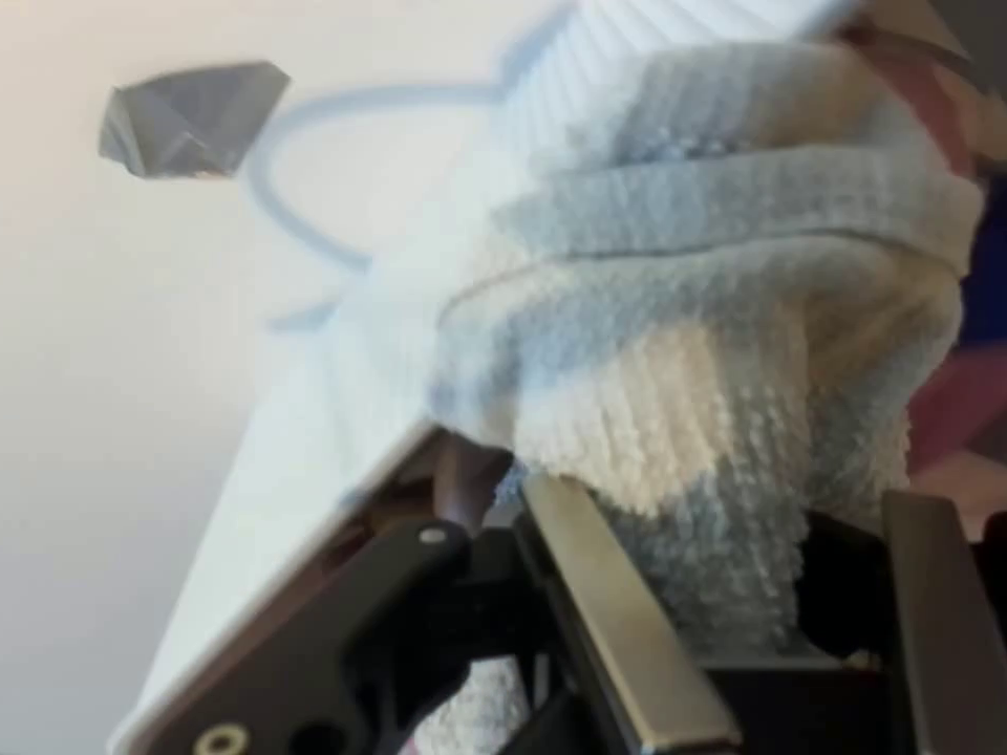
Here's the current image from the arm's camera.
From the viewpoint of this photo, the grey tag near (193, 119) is 28.6 cm away.
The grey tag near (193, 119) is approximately 4.0 cm in width.
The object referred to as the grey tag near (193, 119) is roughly 6.2 cm long.
